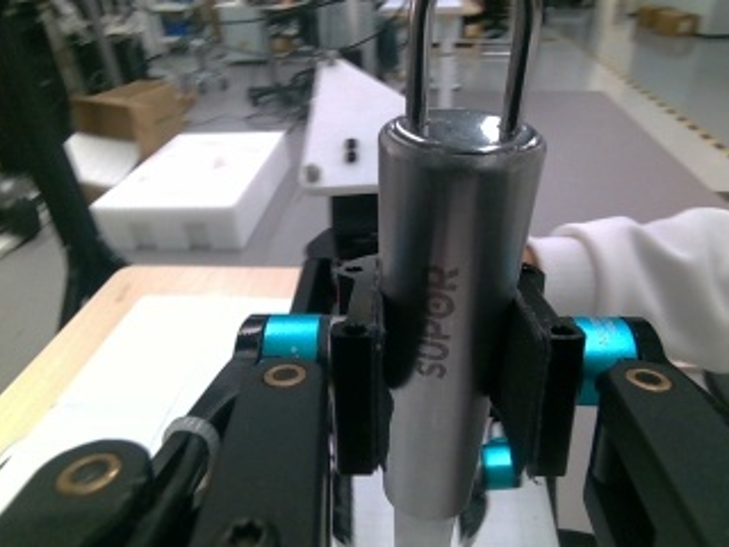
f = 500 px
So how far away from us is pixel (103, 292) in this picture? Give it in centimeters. 71.2 centimeters.
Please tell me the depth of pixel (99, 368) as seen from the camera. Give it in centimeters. 58.0 centimeters.
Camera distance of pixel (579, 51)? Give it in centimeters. 466.2 centimeters.
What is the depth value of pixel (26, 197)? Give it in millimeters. 2067 millimeters.
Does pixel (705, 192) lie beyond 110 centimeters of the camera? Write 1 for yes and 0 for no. 1
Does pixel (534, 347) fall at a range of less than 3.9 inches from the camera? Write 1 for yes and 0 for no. 1
